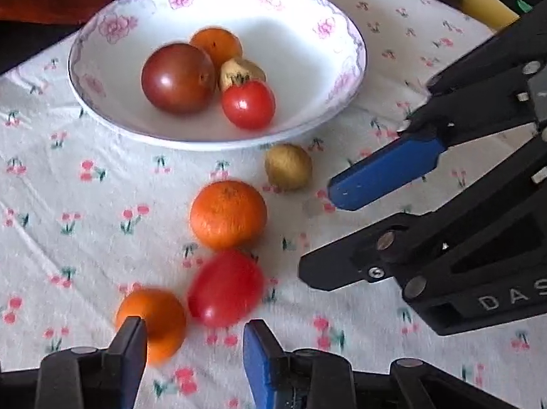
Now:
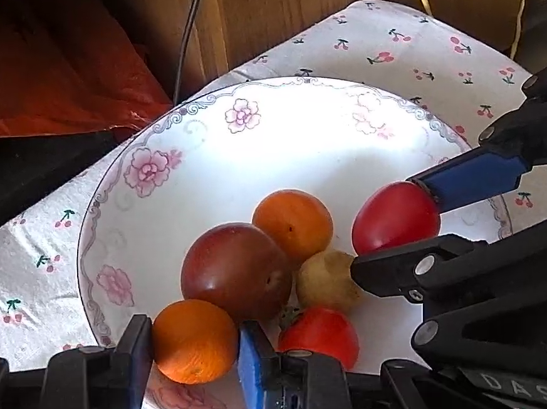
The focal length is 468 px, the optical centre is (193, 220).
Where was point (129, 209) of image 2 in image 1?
[102, 48]
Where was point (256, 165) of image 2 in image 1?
[190, 29]
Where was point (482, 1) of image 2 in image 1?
out of view
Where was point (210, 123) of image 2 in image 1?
[157, 2]
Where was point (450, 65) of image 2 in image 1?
out of view
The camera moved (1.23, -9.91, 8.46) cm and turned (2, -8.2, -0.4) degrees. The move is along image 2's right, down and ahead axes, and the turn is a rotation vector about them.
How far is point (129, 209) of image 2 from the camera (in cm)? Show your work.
Match in image 1: (102, 48)
Lens distortion: too large to triangulate
Depth: about 21.5 cm
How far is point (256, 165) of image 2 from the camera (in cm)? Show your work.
Match in image 1: (190, 29)
Lens distortion: too large to triangulate
Depth: about 23.4 cm
